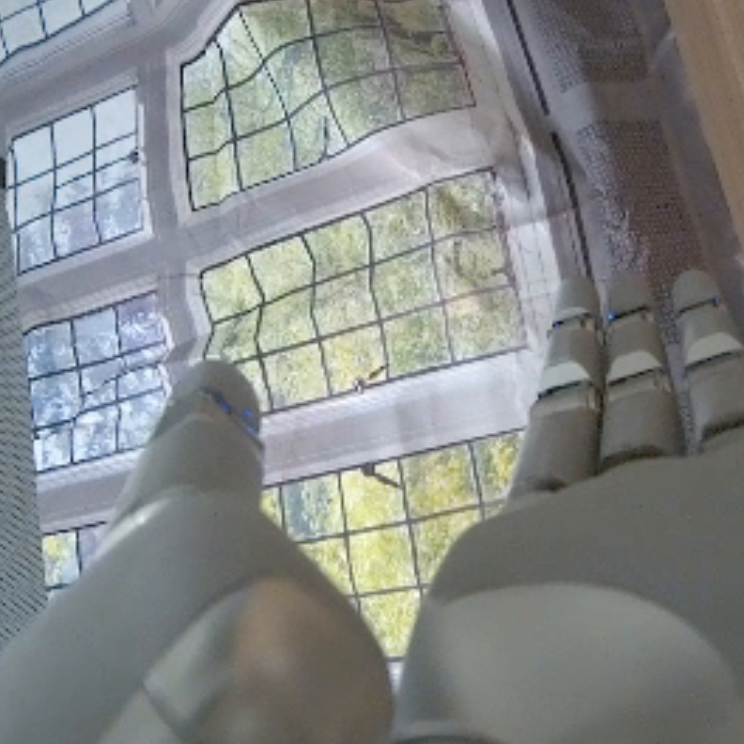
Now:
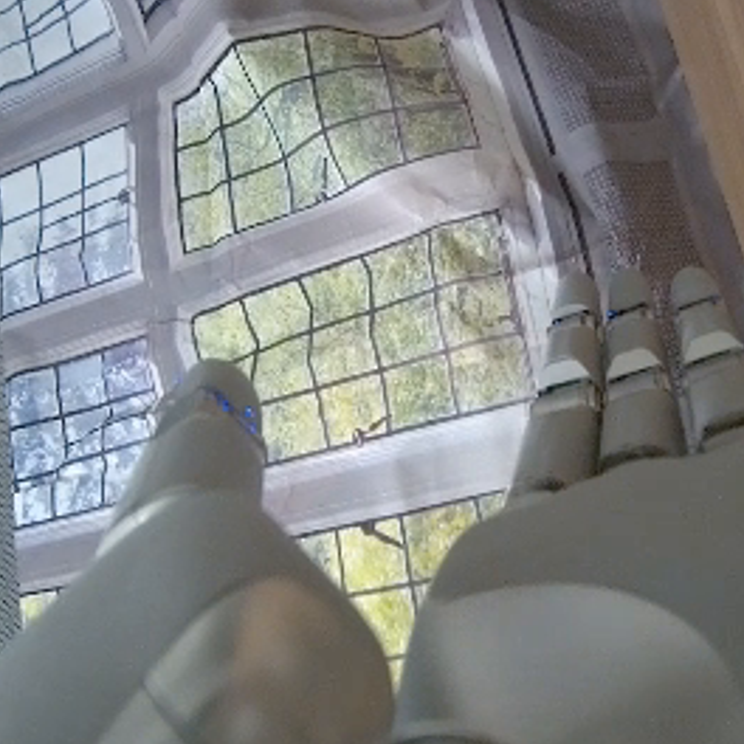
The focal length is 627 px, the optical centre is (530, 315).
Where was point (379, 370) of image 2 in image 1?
[377, 321]
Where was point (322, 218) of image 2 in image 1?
[324, 176]
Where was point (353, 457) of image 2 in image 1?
[354, 404]
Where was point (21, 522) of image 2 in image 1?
[42, 469]
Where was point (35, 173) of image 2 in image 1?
[49, 134]
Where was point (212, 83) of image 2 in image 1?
[217, 45]
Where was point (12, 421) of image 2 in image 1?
[30, 373]
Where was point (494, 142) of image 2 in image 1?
[489, 101]
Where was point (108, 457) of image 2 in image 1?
[122, 406]
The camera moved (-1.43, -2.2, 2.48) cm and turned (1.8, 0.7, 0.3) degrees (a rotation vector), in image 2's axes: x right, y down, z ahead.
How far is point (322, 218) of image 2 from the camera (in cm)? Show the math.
Same point in image 1: (324, 176)
Lens distortion: small, but non-square pixels can throw off triangulation
Estimated depth: about 61.8 cm
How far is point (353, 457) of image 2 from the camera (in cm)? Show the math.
Same point in image 1: (354, 404)
Lens distortion: small, but non-square pixels can throw off triangulation
Estimated depth: about 58.4 cm
